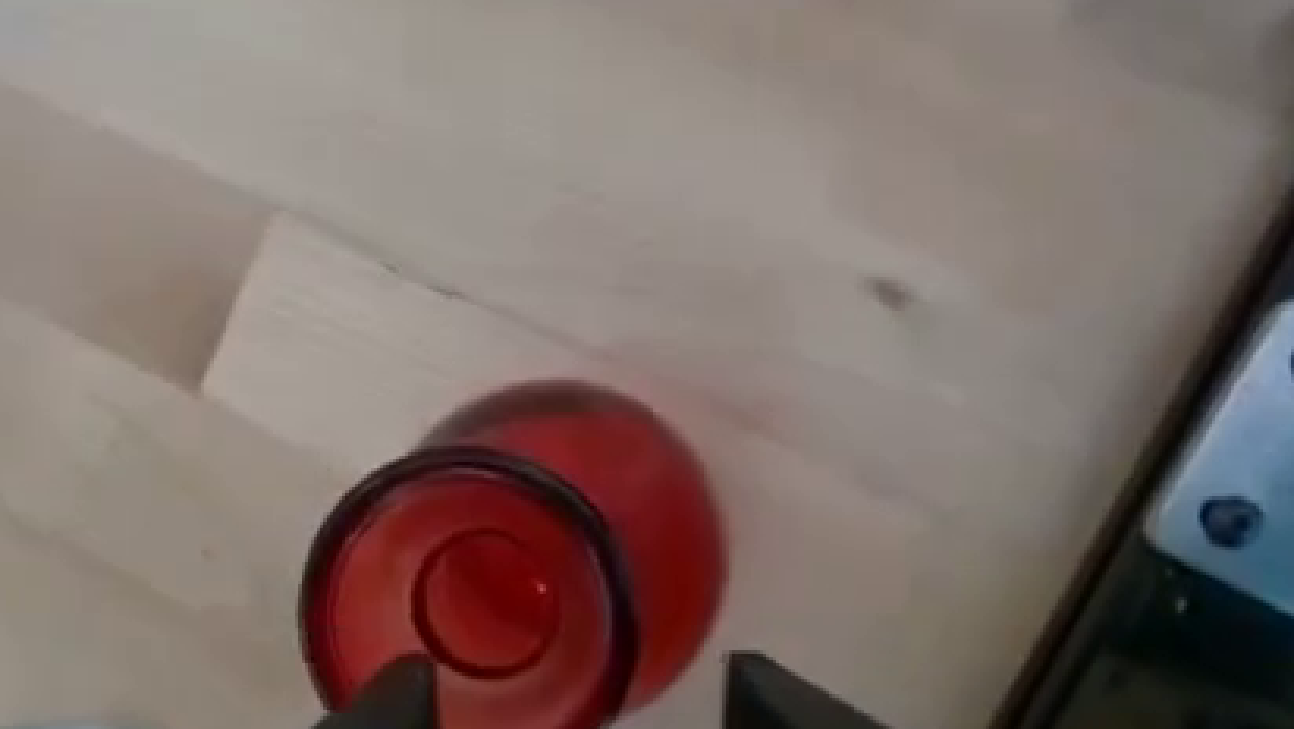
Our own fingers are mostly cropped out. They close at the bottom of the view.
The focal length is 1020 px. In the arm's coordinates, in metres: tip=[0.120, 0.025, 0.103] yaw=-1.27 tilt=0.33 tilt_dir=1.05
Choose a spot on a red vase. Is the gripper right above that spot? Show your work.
Red vase: pixel (510, 582)
Going straight down, the gripper lands at: (616, 653)
Offset right in the image ≈ -0.013 m
Offset up in the image ≈ 0.007 m
Image right, in the arm's axes = (cos(yaw), sin(yaw)) = (cos(-1.27), sin(-1.27)) = (0.296, -0.955)
Image up, in the arm's axes = (-sin(yaw), cos(yaw)) = (0.955, 0.296)
Move = offset right * image right + offset up * image up = -0.013 * (0.296, -0.955) + 0.007 * (0.955, 0.296) = (0.003, 0.014) m
New position = tip + move = (0.120, 0.025) + (0.003, 0.014) = (0.123, 0.039) m
Distance to move = sqrt(0.003^2 + 0.014^2) = 0.014 m
Lined up (within 0.02 m)? 0.014 < 0.02, so yes
